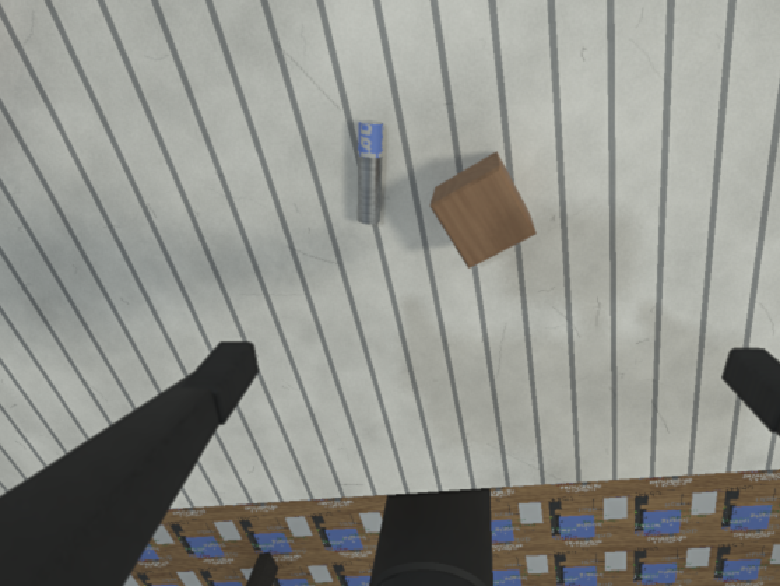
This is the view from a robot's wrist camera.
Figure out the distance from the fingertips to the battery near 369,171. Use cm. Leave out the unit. 12.2
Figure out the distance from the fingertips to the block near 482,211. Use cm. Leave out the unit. 8.9
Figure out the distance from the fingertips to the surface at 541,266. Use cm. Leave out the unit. 12.8
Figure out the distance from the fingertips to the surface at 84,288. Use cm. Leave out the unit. 24.8
